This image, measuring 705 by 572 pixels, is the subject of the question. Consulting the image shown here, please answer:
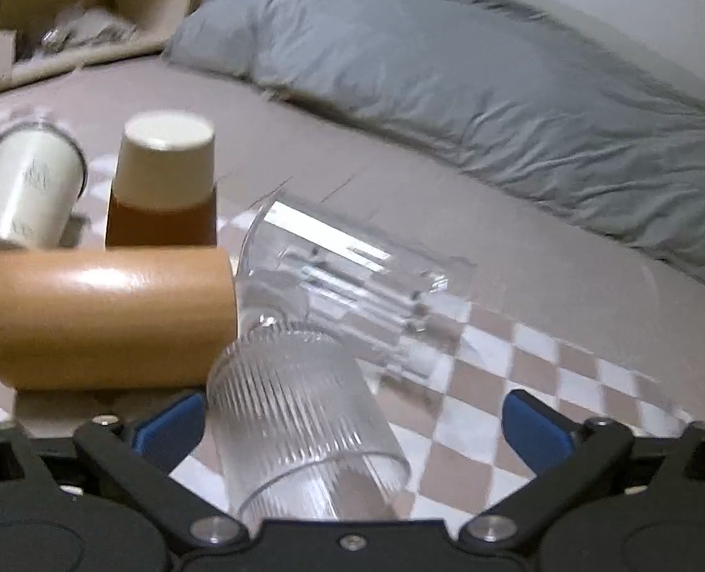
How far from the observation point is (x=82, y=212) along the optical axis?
1.068ft

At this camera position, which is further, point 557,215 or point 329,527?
point 557,215

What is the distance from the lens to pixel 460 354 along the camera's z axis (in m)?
0.315

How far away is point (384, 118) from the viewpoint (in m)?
0.839

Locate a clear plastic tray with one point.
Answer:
(348, 256)

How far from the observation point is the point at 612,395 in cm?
31.6

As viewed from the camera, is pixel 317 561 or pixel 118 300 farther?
pixel 118 300

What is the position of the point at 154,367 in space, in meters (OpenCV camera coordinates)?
(-0.089, 0.037, 0.198)

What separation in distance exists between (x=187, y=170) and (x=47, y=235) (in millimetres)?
97

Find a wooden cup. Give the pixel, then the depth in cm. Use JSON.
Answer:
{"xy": [110, 316], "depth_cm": 18.6}

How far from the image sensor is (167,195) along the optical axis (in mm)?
244

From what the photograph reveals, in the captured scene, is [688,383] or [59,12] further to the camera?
[59,12]

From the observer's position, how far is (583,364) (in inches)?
13.32

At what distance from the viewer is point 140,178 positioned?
236 millimetres

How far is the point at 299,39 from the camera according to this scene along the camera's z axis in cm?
82.3

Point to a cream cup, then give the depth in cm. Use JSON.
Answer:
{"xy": [28, 199], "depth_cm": 23.2}

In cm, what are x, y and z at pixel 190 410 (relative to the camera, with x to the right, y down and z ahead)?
(-4.4, 3.4, 11.9)

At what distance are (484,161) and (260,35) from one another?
1.659ft

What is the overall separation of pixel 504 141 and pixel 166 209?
0.721 metres

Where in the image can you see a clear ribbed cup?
(297,427)

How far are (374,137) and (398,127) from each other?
0.051 metres
